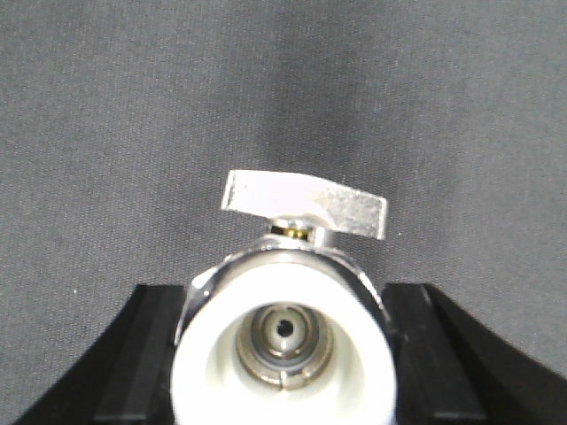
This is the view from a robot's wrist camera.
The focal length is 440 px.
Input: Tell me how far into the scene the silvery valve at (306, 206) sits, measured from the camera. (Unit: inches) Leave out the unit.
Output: 4.5
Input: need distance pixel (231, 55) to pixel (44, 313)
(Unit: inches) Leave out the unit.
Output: 7.3
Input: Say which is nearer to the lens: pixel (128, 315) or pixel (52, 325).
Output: pixel (128, 315)
